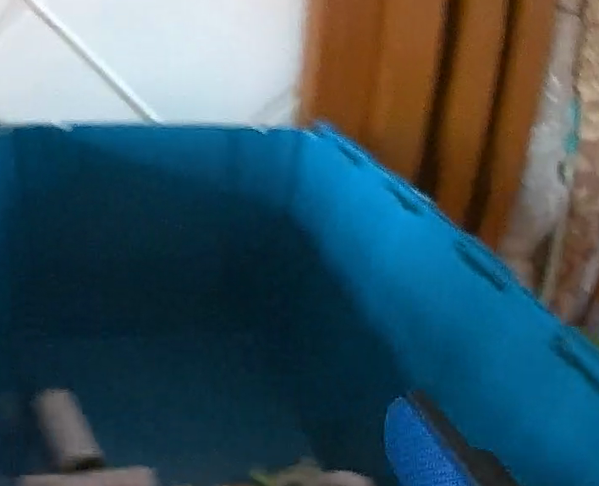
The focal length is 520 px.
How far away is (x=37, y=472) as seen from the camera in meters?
0.420

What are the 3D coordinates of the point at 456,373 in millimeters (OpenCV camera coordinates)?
(124, 98, 381)

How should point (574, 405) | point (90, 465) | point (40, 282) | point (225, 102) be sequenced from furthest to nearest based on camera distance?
point (225, 102), point (40, 282), point (90, 465), point (574, 405)

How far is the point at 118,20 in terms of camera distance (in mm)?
756

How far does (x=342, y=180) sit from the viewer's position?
57.0 centimetres

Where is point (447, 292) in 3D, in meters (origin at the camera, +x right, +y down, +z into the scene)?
(0.119, 0.038, 0.401)

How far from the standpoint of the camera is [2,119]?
0.737 metres

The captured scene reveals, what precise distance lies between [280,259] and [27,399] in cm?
37.6

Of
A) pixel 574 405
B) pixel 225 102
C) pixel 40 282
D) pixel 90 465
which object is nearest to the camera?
pixel 574 405

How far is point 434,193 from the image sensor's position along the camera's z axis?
1028mm

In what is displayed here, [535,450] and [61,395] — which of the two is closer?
[535,450]

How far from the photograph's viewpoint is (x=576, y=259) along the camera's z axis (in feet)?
4.041

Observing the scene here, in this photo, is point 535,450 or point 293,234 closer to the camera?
point 535,450

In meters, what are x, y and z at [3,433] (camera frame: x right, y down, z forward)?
(-0.271, 0.187, 0.413)

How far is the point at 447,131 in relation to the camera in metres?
0.969

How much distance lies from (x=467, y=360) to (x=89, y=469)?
359mm

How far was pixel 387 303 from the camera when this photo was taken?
0.475m

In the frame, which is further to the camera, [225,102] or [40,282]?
[225,102]

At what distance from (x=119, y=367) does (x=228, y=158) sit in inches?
11.76

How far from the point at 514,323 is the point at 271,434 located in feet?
1.040

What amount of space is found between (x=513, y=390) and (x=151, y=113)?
2.421 ft

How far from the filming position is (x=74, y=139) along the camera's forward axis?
22.50 inches

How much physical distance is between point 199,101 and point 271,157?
27.4cm
